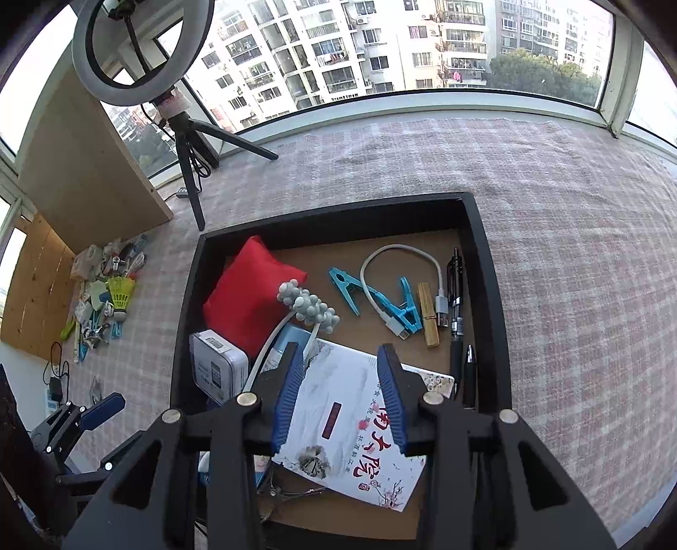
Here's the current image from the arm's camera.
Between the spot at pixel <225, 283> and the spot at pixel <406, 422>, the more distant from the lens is the spot at pixel <225, 283>.
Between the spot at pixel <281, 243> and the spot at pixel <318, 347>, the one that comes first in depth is the spot at pixel <318, 347>.
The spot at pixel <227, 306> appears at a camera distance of 250 mm.
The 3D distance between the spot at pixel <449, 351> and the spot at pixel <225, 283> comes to 238 mm.
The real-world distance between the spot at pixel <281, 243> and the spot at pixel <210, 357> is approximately 151 mm.
